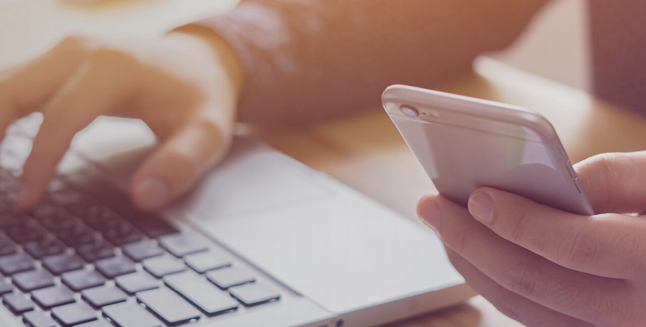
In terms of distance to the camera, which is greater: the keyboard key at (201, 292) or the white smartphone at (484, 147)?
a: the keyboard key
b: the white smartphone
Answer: a: the keyboard key
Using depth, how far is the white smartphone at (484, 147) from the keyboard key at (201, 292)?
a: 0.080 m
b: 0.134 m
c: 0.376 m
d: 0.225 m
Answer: b: 0.134 m
